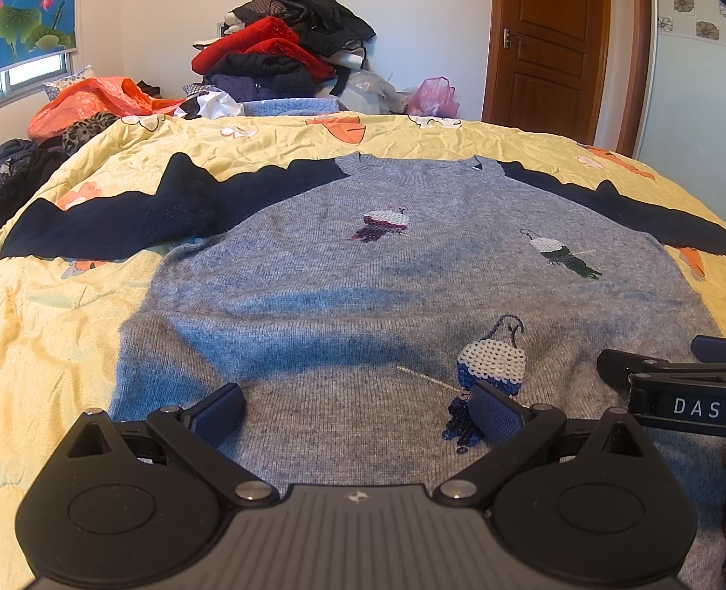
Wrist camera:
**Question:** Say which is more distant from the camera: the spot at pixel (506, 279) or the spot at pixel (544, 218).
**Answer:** The spot at pixel (544, 218).

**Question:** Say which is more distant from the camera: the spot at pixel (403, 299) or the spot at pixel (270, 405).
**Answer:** The spot at pixel (403, 299).

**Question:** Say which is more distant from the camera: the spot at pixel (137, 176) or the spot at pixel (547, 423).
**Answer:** The spot at pixel (137, 176).

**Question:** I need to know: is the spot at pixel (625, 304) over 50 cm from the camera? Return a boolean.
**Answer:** False

